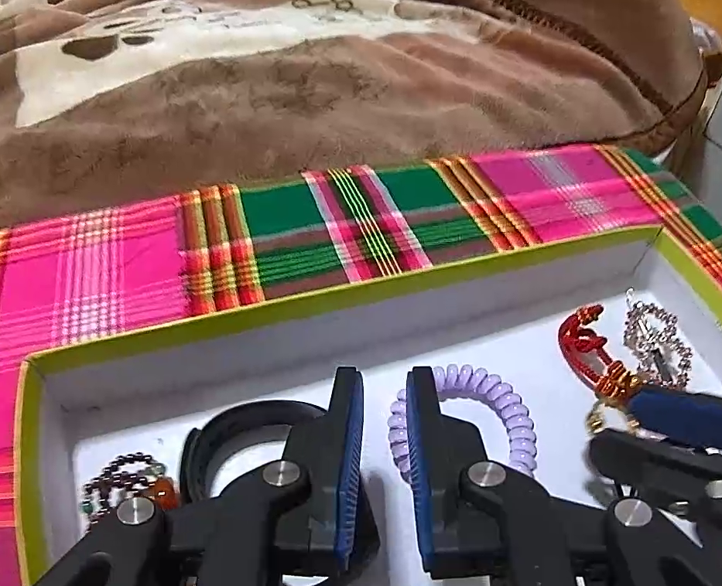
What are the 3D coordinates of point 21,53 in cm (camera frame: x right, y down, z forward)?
(-45.2, -29.8, 44.4)

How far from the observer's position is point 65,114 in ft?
1.259

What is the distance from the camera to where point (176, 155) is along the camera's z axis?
361 millimetres

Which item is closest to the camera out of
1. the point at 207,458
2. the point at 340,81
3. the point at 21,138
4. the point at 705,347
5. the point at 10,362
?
the point at 207,458

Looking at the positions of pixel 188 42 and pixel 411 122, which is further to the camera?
pixel 188 42

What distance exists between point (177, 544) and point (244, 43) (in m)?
0.564

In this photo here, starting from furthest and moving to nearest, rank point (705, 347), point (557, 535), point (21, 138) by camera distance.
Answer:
point (21, 138) > point (705, 347) > point (557, 535)

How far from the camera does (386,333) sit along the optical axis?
6.87 inches

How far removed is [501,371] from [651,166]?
0.859ft

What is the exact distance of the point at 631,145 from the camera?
1.776ft

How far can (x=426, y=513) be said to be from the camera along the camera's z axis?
77mm

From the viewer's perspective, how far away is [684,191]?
0.998 feet

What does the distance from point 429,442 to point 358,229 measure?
15.0 cm

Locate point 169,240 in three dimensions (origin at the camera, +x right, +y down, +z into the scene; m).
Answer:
(-0.090, -0.024, 0.210)

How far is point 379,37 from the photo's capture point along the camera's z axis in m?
0.584

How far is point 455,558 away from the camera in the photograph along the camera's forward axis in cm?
6.9

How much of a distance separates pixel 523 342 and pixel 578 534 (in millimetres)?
128

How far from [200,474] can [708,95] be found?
2.947ft

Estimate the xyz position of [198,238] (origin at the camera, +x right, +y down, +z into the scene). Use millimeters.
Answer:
(-76, -24, 212)

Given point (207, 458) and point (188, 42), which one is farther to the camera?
point (188, 42)

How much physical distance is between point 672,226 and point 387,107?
299mm

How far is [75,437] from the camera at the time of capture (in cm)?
14.0

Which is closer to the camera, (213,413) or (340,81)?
(213,413)
